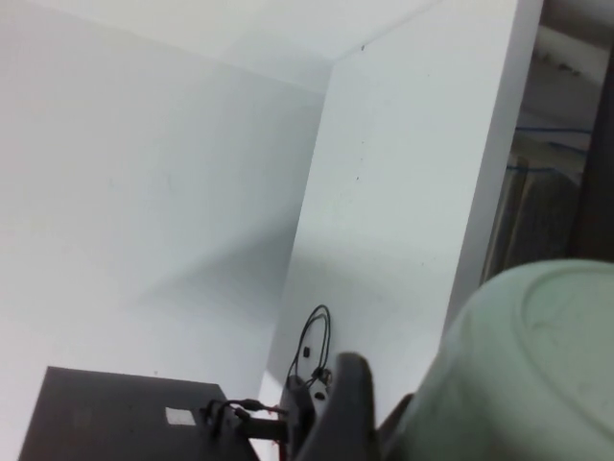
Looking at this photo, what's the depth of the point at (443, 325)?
About 25 inches
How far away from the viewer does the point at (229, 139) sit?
About 51 inches
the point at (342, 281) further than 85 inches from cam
No
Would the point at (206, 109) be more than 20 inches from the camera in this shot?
Yes
